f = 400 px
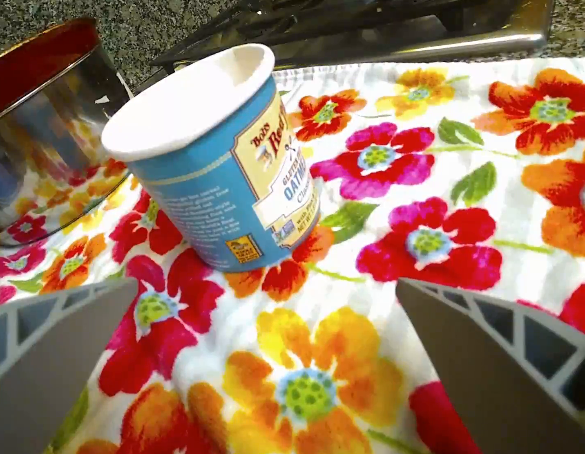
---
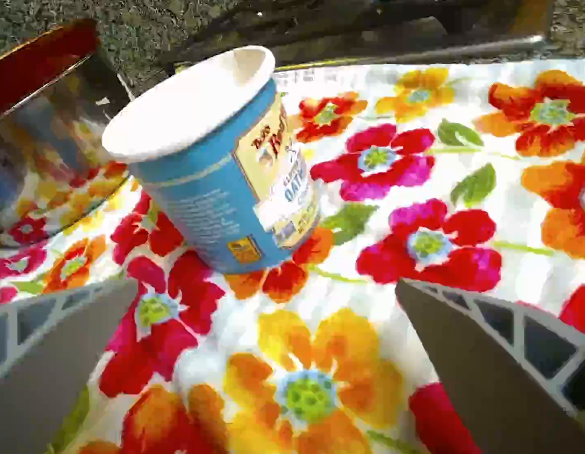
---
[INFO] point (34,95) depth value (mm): 246
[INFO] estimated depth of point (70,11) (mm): 499
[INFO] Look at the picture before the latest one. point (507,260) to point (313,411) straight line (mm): 86
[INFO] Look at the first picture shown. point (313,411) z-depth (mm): 132
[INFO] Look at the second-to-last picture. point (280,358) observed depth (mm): 152
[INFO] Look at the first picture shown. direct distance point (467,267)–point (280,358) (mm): 77
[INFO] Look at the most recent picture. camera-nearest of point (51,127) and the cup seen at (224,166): cup seen at (224,166)
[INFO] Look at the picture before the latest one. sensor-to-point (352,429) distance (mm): 124
